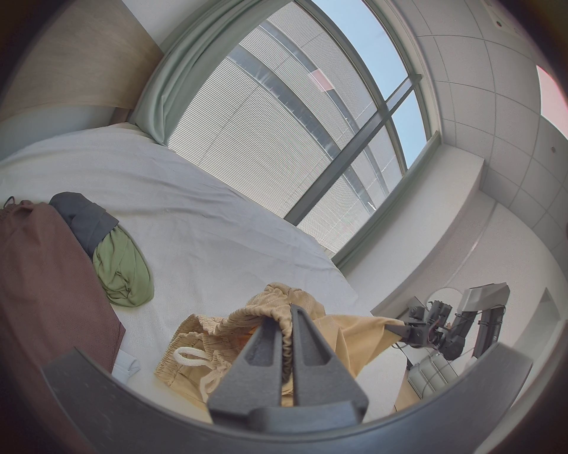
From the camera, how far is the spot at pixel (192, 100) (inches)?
About 28.2 in
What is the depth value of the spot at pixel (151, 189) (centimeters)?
About 39.2 cm
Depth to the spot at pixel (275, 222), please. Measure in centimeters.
About 114.4 cm
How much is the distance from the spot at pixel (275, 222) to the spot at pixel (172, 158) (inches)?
About 31.4 in
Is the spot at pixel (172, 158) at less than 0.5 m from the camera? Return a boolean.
False
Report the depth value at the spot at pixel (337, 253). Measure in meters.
About 2.039 m
